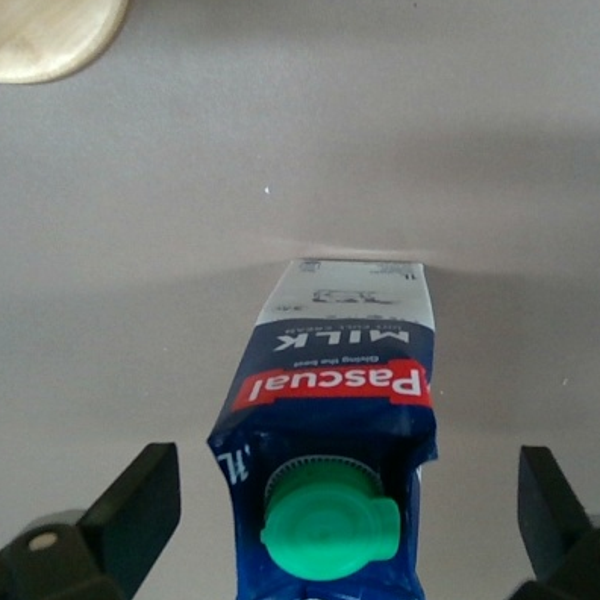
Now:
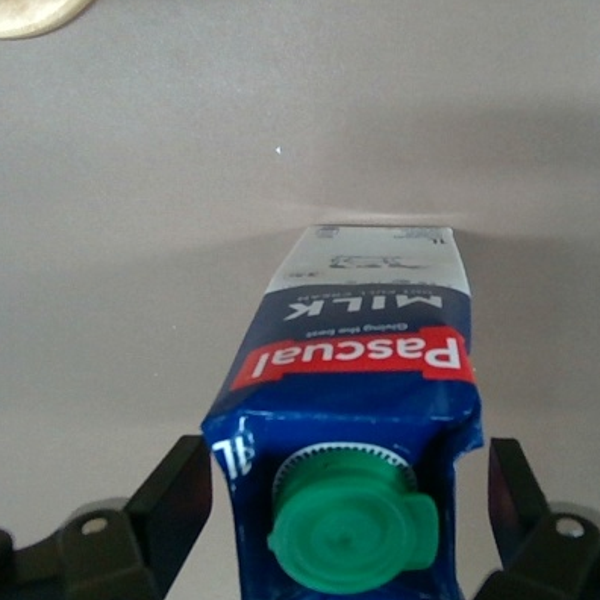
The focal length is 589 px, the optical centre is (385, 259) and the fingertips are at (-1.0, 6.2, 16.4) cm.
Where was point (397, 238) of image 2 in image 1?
[373, 273]
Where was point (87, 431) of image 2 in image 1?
[78, 445]
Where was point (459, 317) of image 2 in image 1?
[423, 350]
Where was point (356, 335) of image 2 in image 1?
[336, 366]
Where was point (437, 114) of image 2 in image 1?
[411, 161]
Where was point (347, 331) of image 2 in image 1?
[328, 361]
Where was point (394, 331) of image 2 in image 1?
[367, 362]
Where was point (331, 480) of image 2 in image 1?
[313, 486]
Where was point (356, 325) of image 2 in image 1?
[336, 356]
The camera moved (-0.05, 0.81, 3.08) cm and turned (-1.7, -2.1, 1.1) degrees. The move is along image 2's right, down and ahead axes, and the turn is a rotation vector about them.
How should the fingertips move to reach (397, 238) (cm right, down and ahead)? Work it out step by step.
Same point in image 1: (373, 273)
Lens distortion: small
With the camera's turn undone = (373, 273) rotated by (1.7, 2.1, -1.1) degrees = (395, 256)
Parallax in y = 256 - 238 = 18 px
Pixels from centre = 256 - 259 = -3 px
Depth = (focal length · move down - pixels from centre · move ahead) / parallax = (589 · 0.81 - (-3) · 3.08) / 18 = (477.09 - (-9.24)) / 18 = 486.33 / 18 = 27.0 cm
Right of the camera = (x - centre x) · depth / focal length = (397 - 385) · 27.0 / 589 = 0.6 cm
Down from the camera = (y - centre y) · depth / focal length = (238 - 259) · 27.0 / 589 = -1.0 cm
Offset = (right, down, depth) - fingertips = (0.6, -1.0, 27.0) - (-1.0, 6.2, 16.4) = (1.6, -7.2, 10.6) cm
Would closing now pinch that exact spot? no
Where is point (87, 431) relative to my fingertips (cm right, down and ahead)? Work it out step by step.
Same point in image 1: (78, 445)
Lens distortion: small
With the camera's turn undone = (78, 445) rotated by (1.7, 2.1, -1.1) degrees = (111, 428)
Parallax in x = 111 - 87 = 24 px
Pixels from centre = 111 - 385 = -274 px
Depth = (focal length · move right - pixels from centre · move ahead) / parallax = (589 · (-0.05) - (-274) · 3.08) / 24 = (-29.45 - (-843.92)) / 24 = 814.47 / 24 = 33.9 cm
Right of the camera ≈ -17.3 cm
Down from the camera ≈ 10.0 cm
Offset = (right, down, depth) - fingertips = (-17.3, 10.0, 33.9) - (-1.0, 6.2, 16.4) = (-16.3, 3.8, 17.5) cm
Would closing now pinch that exact spot? no
